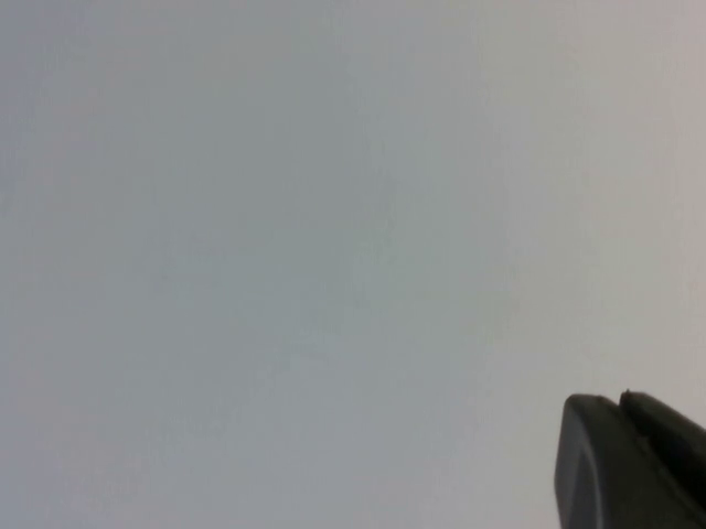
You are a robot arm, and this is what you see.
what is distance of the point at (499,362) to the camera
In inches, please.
The point at (499,362) sits about 16.9 inches away.
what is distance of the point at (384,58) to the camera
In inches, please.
The point at (384,58) sits about 15.6 inches away.
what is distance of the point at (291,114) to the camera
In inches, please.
The point at (291,114) sits about 15.7 inches away.
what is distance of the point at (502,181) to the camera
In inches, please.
The point at (502,181) sits about 16.3 inches away.
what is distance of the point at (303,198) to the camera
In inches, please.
The point at (303,198) sits about 16.0 inches away.
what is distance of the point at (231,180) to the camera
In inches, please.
The point at (231,180) sits about 15.8 inches away.
